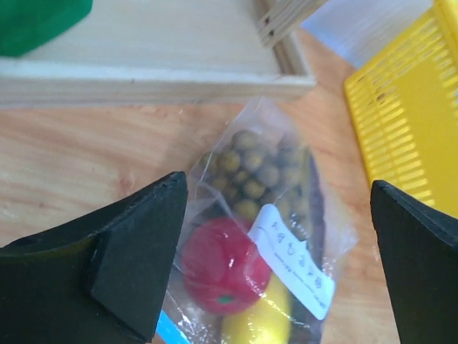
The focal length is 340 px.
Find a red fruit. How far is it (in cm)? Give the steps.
Location: (226, 274)
Opposite edges: (203, 224), (241, 310)
Size in the image = √((241 - 203)² + (310 - 224)²) = 94 px
True size ≈ 7.7 cm
Depth = focal length · true size / size in the image = 340 · 7.7 / 94 = 27.9 cm
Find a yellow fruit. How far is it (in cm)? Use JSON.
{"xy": [259, 327], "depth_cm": 29.1}
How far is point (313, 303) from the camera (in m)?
0.312
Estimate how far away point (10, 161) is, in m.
0.275
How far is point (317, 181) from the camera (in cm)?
38.2
